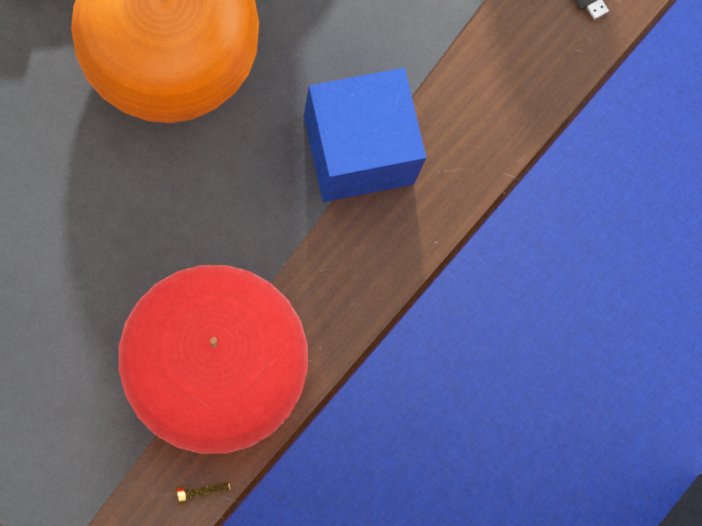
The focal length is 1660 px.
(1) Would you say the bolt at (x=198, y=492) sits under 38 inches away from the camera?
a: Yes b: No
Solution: a
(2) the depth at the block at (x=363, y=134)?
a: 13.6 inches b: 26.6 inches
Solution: b
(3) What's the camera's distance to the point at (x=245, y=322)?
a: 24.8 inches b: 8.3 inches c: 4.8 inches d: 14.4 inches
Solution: a
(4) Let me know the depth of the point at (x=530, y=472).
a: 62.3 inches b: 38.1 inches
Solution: a
